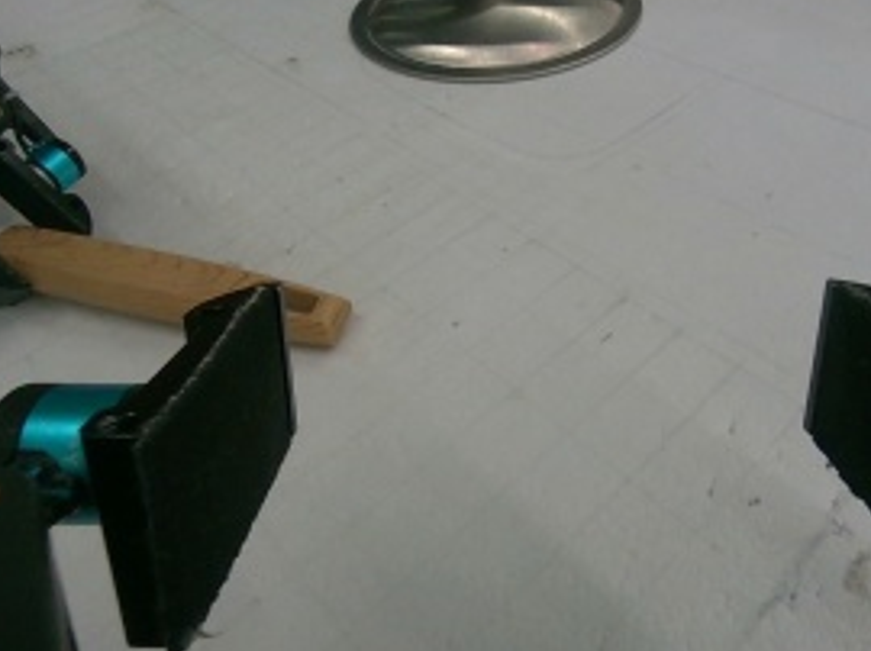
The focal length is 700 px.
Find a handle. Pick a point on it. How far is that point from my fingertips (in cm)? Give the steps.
Where the fingertips would meet: pixel (531, 336), depth ≈ 11.2 cm
Handle: pixel (124, 278), depth ≈ 21.2 cm
Ahead = object depth - fingertip depth = 21.2 - 11.2 = 10.0 cm
Right of the fingertips ≈ -11.5 cm
Down from the fingertips ≈ -1.2 cm
Total distance = √(ahead² + right² + down²) = √(10.0² + (-11.5)² + (-1.2)²) = 15.3 cm
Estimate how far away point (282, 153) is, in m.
0.284
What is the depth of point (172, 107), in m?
0.316
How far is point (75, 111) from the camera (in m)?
0.321
